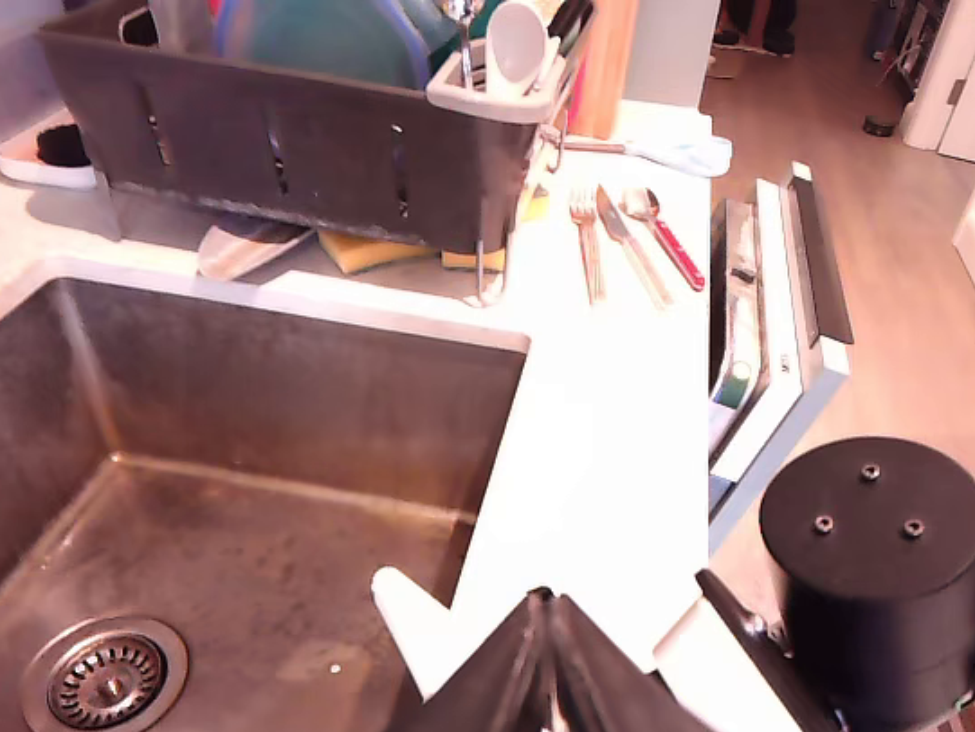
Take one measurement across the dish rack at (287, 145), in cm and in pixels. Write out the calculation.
Actual size ≈ 32.8 cm
Opposite edges: (88, 148), (538, 152)
Apparent size = √((538 − 88)² + (152 − 148)²) = 450 px
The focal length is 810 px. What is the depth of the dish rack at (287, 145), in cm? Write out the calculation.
Depth = focal length × actual size / apparent size = 810 × 32.8 / 450 = 59.0 cm
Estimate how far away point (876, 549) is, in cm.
22.3
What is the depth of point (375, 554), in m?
0.674
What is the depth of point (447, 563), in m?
0.671
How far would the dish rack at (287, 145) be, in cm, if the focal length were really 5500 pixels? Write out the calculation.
Depth = focal length × actual size / apparent size = 5500 × 32.8 / 450 = 400.9 cm
